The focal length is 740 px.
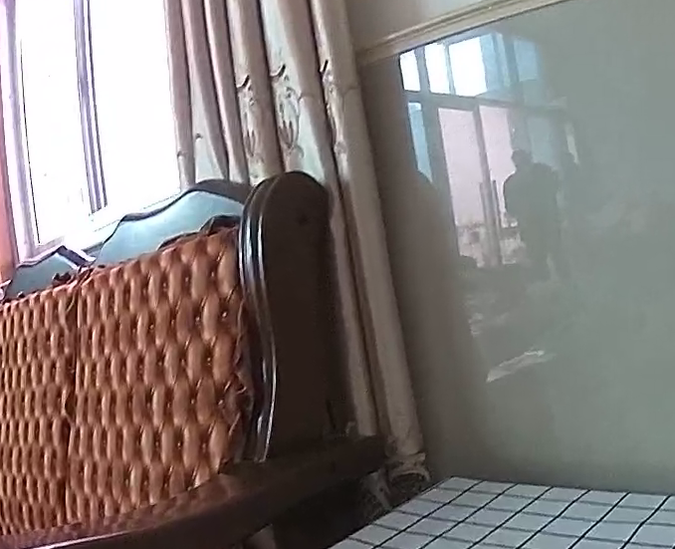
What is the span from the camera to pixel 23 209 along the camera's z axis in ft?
6.64

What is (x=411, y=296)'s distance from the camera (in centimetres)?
93.9

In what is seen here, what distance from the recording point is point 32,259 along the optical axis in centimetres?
150.4

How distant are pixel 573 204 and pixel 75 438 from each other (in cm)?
85.5

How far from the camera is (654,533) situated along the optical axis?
596 millimetres

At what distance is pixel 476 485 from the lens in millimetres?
826

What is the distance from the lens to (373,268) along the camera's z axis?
0.92 metres

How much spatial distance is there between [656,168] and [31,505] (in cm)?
117.3

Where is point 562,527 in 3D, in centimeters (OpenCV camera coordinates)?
(21.4, 24.2, 66.2)

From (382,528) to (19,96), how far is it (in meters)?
1.80

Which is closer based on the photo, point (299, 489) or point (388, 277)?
point (299, 489)

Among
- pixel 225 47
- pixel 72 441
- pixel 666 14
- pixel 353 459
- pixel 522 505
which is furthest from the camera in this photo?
pixel 72 441

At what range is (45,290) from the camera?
1.33 meters

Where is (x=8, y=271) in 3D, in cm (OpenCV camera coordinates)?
(-97.0, -4.5, 203.7)

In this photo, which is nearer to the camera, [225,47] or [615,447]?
[615,447]

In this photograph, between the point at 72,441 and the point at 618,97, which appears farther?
the point at 72,441

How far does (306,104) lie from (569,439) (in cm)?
52.6

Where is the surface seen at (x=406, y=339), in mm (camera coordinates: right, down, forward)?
(89, 83, 949)

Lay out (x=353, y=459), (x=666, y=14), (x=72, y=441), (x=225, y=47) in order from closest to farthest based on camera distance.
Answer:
(x=666, y=14), (x=353, y=459), (x=225, y=47), (x=72, y=441)

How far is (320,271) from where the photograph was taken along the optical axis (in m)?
0.92

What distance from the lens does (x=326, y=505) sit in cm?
85.6

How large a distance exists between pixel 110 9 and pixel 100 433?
39.06 inches

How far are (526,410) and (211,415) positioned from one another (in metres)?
0.38
